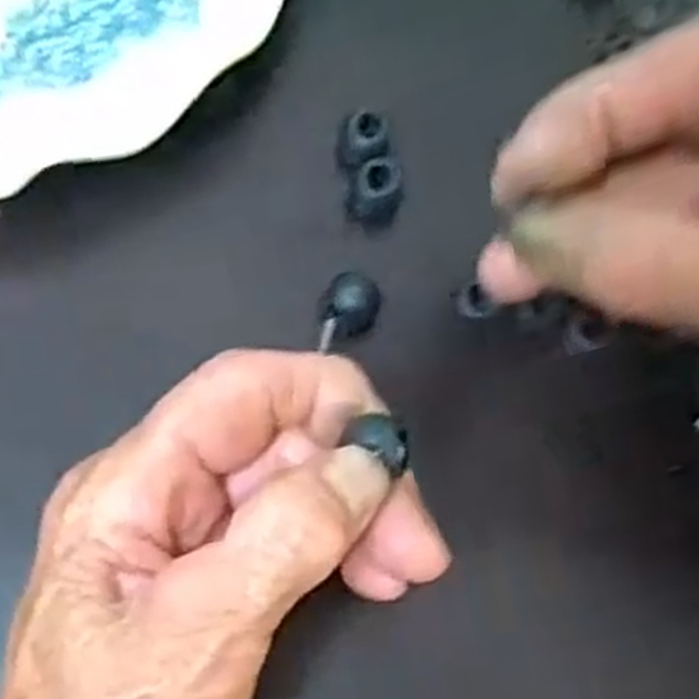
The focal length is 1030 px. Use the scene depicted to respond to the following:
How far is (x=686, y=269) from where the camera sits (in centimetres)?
21.6

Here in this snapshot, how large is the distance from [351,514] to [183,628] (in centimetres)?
4.3

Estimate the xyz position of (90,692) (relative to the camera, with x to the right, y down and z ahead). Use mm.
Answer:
(-51, 67, 193)

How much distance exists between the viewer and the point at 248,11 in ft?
1.006

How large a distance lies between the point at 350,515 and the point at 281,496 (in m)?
0.016

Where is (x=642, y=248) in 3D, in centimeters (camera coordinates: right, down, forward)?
(5.6, -1.9, 21.7)

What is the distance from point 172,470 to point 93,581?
0.029 meters

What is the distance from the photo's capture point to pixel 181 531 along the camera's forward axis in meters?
0.221

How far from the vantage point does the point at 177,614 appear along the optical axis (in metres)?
0.196

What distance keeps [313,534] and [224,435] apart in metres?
0.034

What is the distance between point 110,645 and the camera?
0.643 ft

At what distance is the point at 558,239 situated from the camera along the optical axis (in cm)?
23.0

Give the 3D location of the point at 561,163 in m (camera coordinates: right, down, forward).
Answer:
(0.043, -0.038, 0.232)

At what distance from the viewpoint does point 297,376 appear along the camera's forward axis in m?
0.229

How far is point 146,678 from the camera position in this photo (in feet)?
0.634

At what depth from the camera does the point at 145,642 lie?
0.196m
